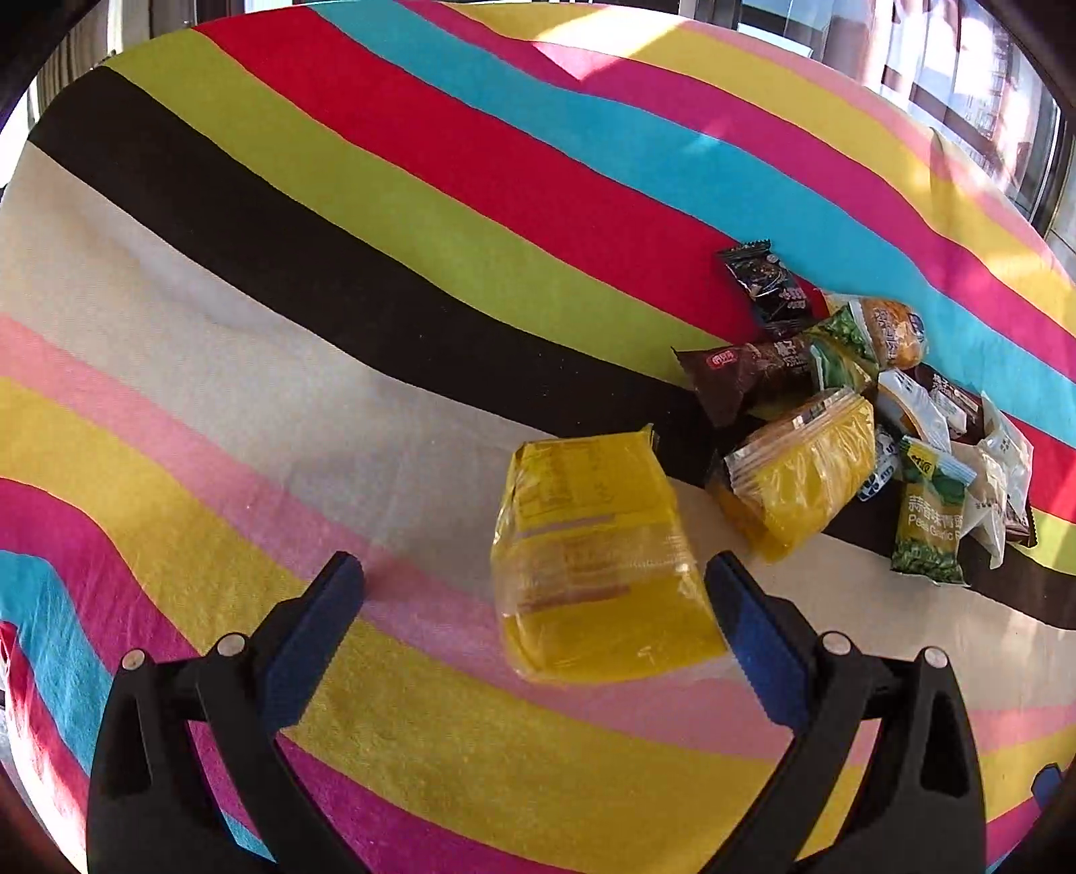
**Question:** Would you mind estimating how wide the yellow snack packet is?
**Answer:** 45 mm.

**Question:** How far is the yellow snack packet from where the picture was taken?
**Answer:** 83 mm.

